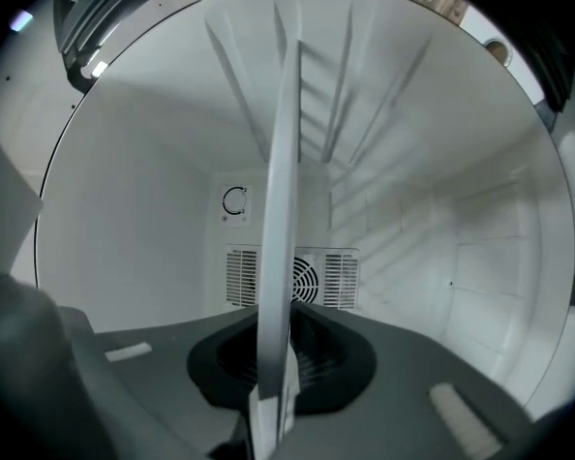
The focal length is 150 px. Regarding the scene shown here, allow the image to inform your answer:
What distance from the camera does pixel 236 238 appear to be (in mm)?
211

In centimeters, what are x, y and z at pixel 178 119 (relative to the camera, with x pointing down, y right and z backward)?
(-11.2, -10.9, -10.6)

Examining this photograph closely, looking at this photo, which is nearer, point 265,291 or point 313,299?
point 265,291

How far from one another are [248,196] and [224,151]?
7.2 centimetres

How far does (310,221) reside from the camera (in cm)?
22.1

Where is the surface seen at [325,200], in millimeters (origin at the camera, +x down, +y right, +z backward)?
(-45, 59, -221)

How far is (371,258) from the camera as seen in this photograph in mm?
208

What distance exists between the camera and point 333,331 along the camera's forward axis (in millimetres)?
61

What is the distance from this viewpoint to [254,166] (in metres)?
0.208

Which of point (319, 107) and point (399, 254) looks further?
point (399, 254)

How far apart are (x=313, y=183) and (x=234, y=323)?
0.211m

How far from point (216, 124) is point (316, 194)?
0.163 m

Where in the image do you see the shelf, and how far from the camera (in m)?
(279, 181), 0.066 m

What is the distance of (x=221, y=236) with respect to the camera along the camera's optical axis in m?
0.215

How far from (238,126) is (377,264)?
0.264 m

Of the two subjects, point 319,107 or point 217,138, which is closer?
point 319,107

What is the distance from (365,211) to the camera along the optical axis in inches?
8.44

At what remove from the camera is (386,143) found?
0.143 m
